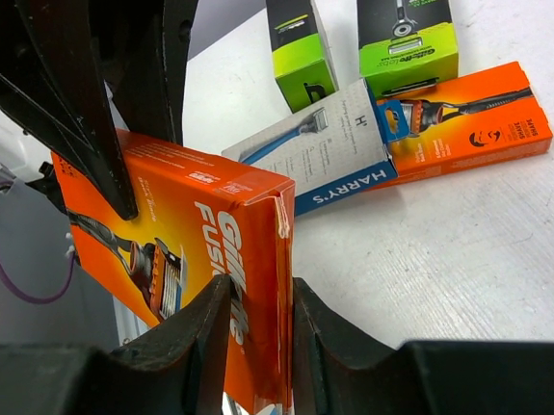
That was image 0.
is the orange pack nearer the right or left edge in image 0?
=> Right
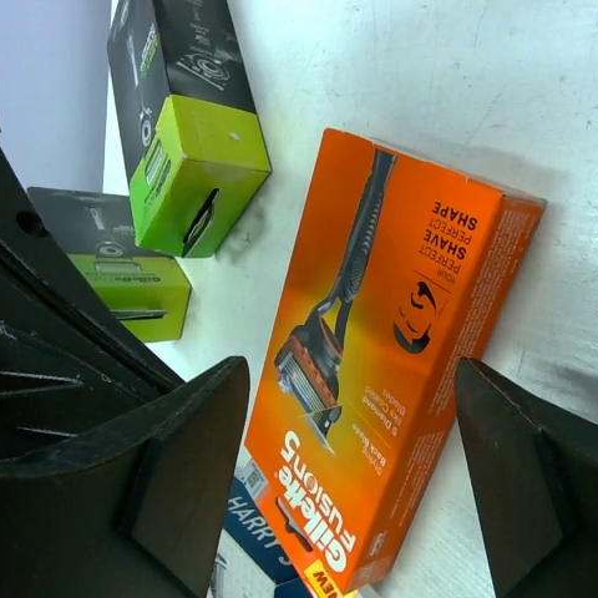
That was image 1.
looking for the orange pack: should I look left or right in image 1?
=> Right
